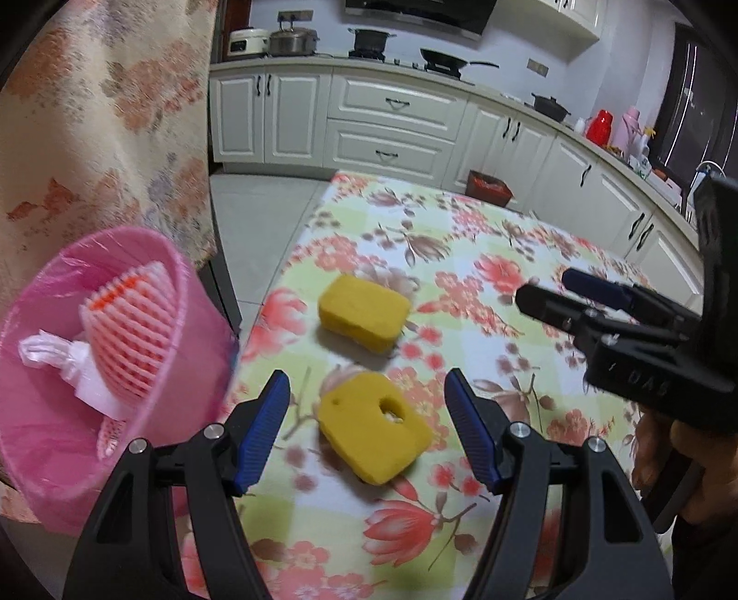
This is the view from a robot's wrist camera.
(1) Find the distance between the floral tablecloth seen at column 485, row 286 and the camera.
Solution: Depth: 30.6 cm.
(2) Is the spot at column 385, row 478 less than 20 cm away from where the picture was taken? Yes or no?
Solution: yes
